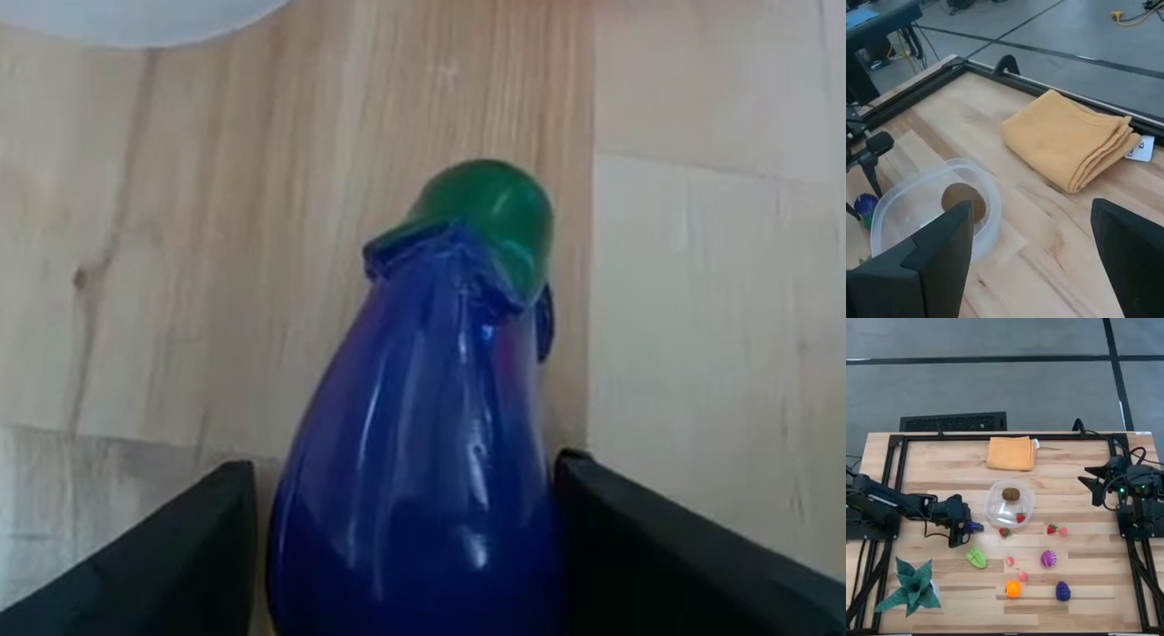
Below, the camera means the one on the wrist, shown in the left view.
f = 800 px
Question: I need to know which is nearer the camera, the spot at column 587, row 352 or the toy eggplant at column 421, row 516.
a) the toy eggplant at column 421, row 516 b) the spot at column 587, row 352
Answer: a

Question: I need to know which is nearer the camera, the spot at column 634, row 529 or the spot at column 104, row 219.
a) the spot at column 104, row 219 b) the spot at column 634, row 529
Answer: b

Question: I need to know which is nearer the camera, the spot at column 389, row 151 or the spot at column 148, row 544.
a) the spot at column 148, row 544 b) the spot at column 389, row 151
Answer: a

Question: what is distance of the spot at column 210, row 470 to the camera
a) 23.4cm b) 5.3cm c) 11.1cm d) 2.5cm
Answer: c

Question: how far apart the toy eggplant at column 421, row 516 and the spot at column 389, row 151
a) 7.0cm b) 18.7cm c) 30.5cm d) 11.4cm
Answer: a

Question: Now find how far the spot at column 376, row 342 is from the spot at column 148, row 544.
a) 3.5cm b) 6.9cm c) 13.6cm
Answer: a

Question: Estimate depth: the spot at column 376, row 342.
a) 9.4cm b) 13.4cm c) 19.2cm d) 27.4cm
Answer: a

Question: What's the as-the-crow-flies distance from the spot at column 634, row 529 to the spot at column 104, row 219?
a) 4.2cm b) 18.8cm c) 2.0cm d) 8.9cm
Answer: d

